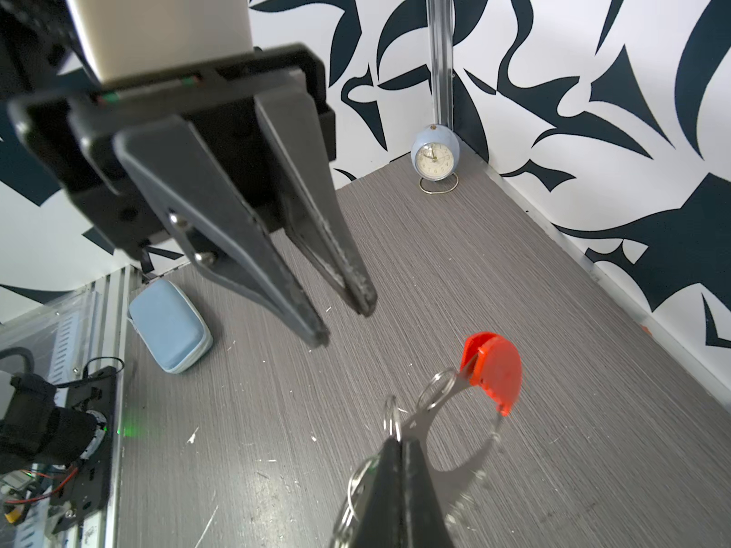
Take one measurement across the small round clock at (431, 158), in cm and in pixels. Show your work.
Actual size ≈ 8.5 cm
Edge pixels: (411, 158), (458, 158)
Apparent size = 458 - 411 = 47 px
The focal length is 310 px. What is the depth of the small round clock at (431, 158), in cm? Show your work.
Depth = focal length * actual size / apparent size = 310 * 8.5 / 47 = 56.1 cm
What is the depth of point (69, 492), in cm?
40.7
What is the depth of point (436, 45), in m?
0.59
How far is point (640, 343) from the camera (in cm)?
39.8
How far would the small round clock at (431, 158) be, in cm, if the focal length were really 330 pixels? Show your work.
Depth = focal length * actual size / apparent size = 330 * 8.5 / 47 = 59.7 cm
